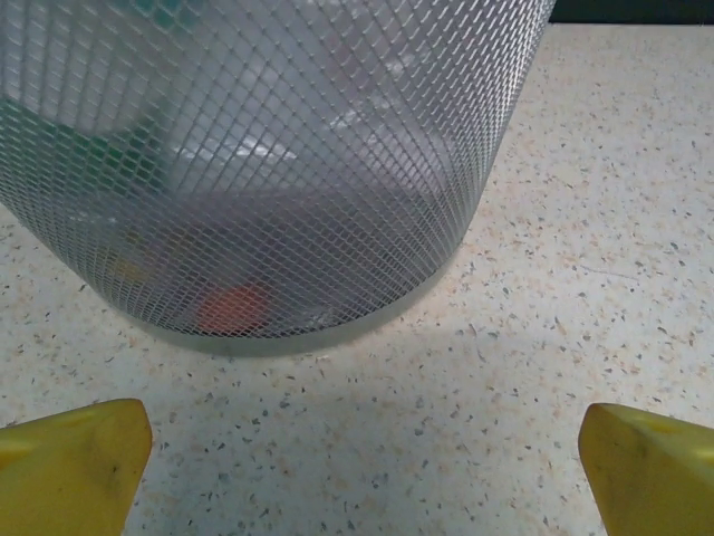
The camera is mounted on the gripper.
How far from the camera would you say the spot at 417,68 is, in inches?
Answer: It's roughly 4.0 in from the lens.
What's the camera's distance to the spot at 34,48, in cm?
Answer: Roughly 8.1 cm from the viewpoint.
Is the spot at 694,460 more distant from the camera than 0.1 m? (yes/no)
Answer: no
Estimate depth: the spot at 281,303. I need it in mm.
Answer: 163 mm from the camera.
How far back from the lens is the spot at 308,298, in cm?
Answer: I'd estimate 16.4 cm.
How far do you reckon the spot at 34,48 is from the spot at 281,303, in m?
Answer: It comes to 0.104 m.
